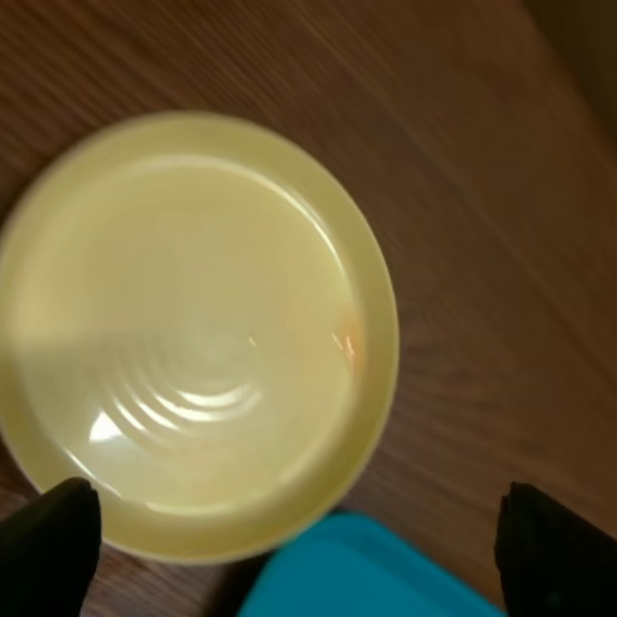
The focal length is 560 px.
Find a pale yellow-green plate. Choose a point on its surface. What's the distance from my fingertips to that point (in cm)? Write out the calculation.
Where the fingertips would meet: pixel (294, 507), depth ~ 9.5 cm
Pale yellow-green plate: pixel (191, 331), depth ~ 24.8 cm
Forward = object depth - fingertip depth = 24.8 - 9.5 = 15.3 cm
Right of the fingertips ~ -4.8 cm
Down from the fingertips ~ -2.4 cm
Straight-line distance = sqrt(forward**2 + right**2 + down**2) = sqrt(15.3**2 + (-4.8)**2 + (-2.4)**2) = 16.2 cm
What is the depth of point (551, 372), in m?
0.387
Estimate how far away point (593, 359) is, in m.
0.416
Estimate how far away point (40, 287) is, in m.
0.214
